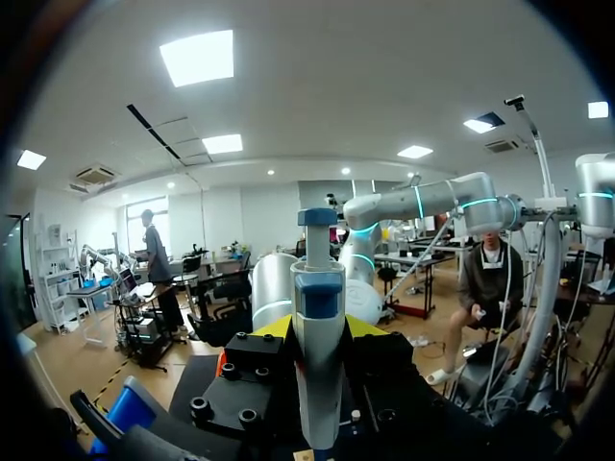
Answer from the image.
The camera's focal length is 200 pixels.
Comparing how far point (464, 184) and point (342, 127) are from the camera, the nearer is point (464, 184).
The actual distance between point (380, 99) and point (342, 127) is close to 2.8 feet.
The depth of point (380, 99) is 6.3 feet.
